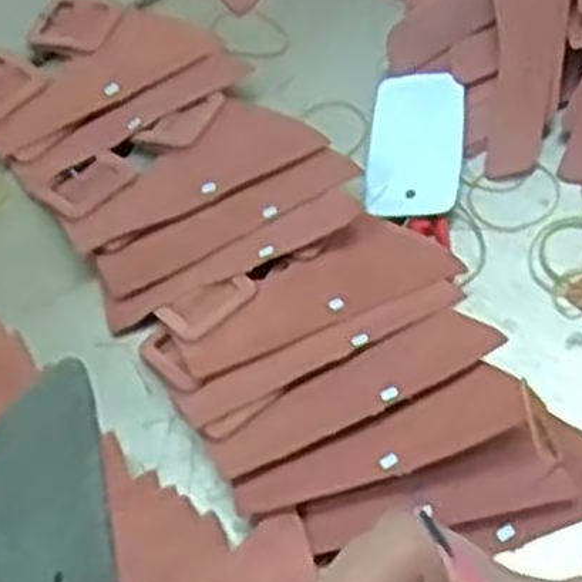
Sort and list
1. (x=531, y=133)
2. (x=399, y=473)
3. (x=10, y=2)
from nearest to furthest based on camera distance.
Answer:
(x=399, y=473) < (x=531, y=133) < (x=10, y=2)

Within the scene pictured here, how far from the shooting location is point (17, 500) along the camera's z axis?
0.249 metres

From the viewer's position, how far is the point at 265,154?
615mm

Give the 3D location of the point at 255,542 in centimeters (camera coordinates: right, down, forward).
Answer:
(-1.6, 11.4, 51.5)

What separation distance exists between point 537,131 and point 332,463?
231 mm

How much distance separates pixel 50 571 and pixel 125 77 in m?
0.461

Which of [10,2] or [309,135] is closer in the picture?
[309,135]

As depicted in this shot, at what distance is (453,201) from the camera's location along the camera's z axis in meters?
0.598

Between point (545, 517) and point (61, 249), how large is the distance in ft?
0.976

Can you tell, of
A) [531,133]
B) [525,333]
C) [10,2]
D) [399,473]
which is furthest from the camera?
[10,2]

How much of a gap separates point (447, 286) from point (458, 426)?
0.083 meters

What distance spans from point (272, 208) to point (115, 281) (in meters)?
0.090

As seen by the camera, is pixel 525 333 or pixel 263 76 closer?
pixel 525 333

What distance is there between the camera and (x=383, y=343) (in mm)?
539

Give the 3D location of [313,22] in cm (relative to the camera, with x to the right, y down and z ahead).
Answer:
(1.4, -16.6, 68.8)

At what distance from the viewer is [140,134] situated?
0.642 m

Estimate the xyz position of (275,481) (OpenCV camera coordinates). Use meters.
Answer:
(-0.007, 0.087, 0.520)

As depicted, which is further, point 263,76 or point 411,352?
point 263,76

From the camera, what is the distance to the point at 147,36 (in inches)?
26.60

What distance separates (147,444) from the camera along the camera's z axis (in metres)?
0.561

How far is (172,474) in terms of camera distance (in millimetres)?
551

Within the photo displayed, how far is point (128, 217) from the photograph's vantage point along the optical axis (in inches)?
23.73

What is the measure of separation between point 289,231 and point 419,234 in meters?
0.070
